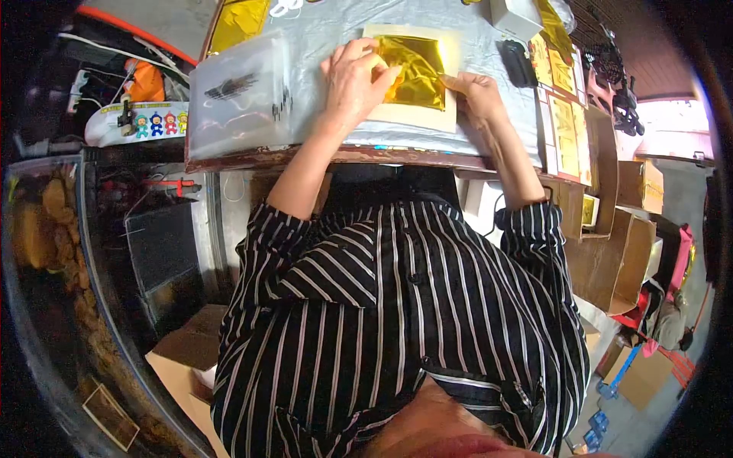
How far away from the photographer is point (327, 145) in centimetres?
29.1

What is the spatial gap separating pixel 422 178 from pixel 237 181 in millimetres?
942

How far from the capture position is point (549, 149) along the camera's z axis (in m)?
0.326

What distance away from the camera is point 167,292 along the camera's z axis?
696 mm

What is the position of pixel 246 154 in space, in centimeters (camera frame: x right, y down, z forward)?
(-20.5, -13.0, 36.9)

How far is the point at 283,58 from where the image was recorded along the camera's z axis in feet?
1.090

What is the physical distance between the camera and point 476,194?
1.007 metres

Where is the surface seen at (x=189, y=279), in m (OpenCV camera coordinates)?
(-0.814, 0.245, 0.879)

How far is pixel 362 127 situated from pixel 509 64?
0.334m

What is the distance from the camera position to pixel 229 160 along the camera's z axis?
0.370 metres

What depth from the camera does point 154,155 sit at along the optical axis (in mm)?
786

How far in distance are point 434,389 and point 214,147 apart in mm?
482

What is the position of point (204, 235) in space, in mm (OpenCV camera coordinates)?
(-795, 39, 1002)

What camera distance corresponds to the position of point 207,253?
102.8 cm

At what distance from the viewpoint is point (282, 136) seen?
0.363 m

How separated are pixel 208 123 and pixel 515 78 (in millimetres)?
602
